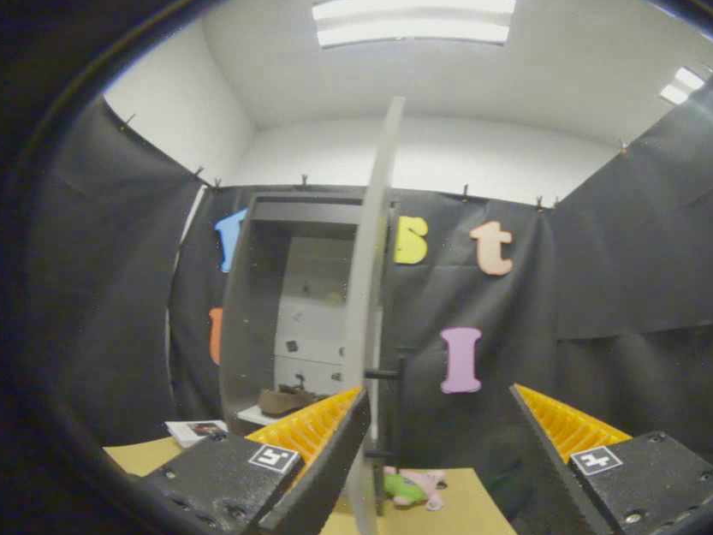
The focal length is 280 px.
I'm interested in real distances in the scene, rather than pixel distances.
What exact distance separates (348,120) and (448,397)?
2524 mm

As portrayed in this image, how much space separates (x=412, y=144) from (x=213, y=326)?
190.3 cm

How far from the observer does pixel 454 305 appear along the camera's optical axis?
3.451 ft

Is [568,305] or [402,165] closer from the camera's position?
[568,305]

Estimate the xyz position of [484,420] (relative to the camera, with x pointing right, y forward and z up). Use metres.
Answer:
(0.475, 0.873, -0.729)

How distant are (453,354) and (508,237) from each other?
2.112 ft

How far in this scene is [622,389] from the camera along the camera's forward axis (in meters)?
0.453

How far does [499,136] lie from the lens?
1.802 metres

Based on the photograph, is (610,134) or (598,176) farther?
(610,134)

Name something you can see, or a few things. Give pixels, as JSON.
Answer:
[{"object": "open cabinet door", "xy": [371, 330]}]

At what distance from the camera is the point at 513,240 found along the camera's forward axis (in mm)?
1086

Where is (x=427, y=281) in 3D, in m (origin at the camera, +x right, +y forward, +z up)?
(0.291, 1.110, -0.064)

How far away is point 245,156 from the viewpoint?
7.439 feet

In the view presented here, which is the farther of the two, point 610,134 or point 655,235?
point 610,134

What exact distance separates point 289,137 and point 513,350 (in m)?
2.557

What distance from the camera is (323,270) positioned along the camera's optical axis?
91.1cm

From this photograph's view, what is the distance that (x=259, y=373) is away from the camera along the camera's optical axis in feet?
2.454

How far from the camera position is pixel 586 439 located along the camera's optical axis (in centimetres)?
5.6
